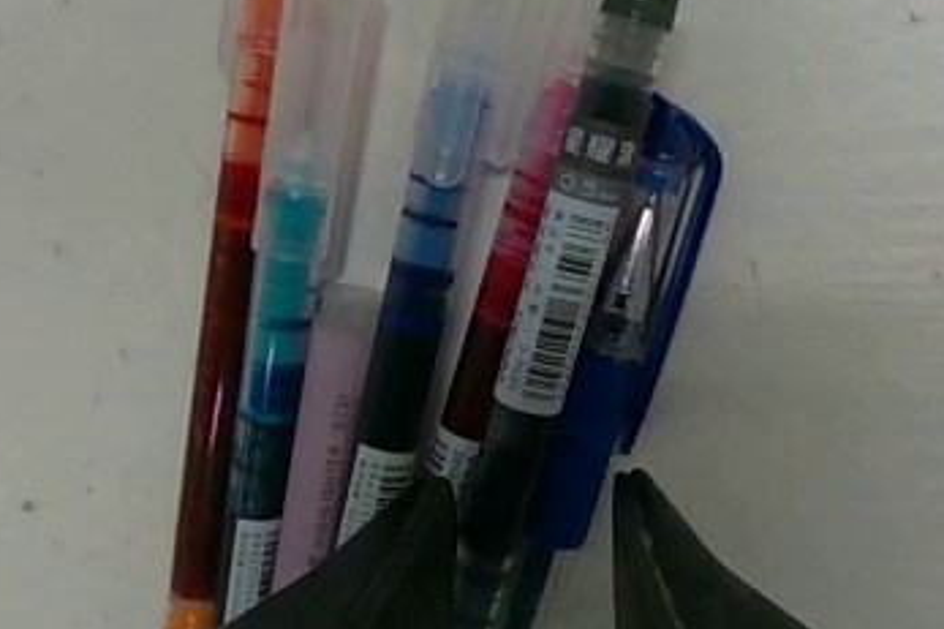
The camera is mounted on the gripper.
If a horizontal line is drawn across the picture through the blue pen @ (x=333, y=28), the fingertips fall below it.
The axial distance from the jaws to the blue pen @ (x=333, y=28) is 5 cm.
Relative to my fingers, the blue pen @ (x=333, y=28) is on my left.
